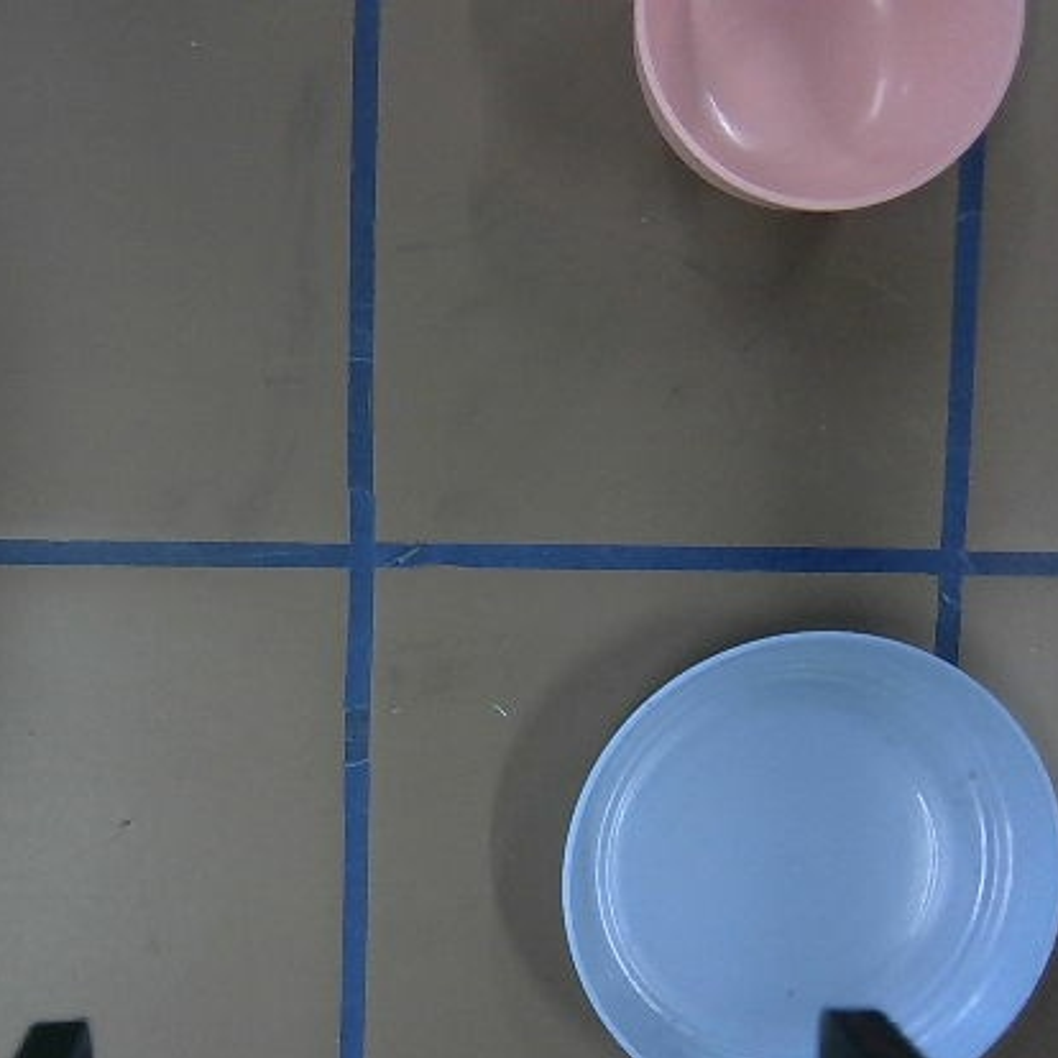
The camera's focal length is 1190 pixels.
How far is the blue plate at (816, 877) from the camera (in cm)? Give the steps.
Physical span ≈ 20.1 cm
Edges: (570, 955), (1057, 790)
Span in pixels = √((1057 − 570)² + (955 − 790)²) = 514 px
Depth = focal length × physical span ÷ span in pixels = 1190 × 20.1 ÷ 514 = 46.5 cm
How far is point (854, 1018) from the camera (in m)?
0.140
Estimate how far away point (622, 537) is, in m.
0.476
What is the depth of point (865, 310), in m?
0.469
